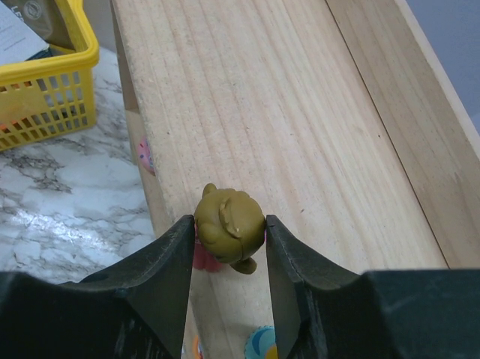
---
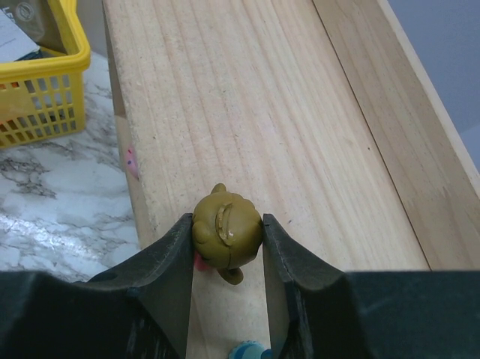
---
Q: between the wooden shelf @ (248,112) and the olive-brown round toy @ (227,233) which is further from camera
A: The wooden shelf.
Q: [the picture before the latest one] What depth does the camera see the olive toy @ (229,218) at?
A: About 13.0 cm.
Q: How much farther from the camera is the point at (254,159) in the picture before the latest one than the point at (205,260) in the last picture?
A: 6.7 cm.
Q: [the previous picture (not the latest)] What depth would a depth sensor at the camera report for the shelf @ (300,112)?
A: About 22.2 cm.
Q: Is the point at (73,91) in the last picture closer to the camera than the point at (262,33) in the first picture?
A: No.
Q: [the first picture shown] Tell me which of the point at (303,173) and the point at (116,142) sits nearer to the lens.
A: The point at (303,173).
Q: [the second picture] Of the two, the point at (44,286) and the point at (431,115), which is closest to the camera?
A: The point at (44,286).
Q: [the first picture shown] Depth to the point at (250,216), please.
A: About 13.4 cm.
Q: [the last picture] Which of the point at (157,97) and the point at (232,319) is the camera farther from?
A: The point at (157,97).
